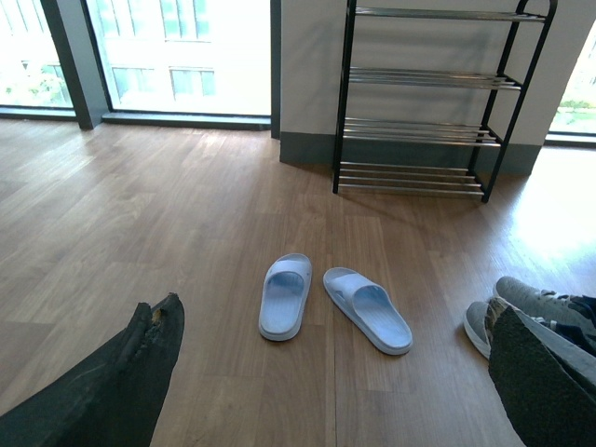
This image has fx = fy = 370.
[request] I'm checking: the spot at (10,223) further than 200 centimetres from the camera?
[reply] No
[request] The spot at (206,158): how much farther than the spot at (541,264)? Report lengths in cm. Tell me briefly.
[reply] Close to 50.9 centimetres.
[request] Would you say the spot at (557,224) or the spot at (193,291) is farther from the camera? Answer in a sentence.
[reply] I think the spot at (557,224).
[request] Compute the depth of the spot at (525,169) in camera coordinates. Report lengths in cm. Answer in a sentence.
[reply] It's 128.0 centimetres away.
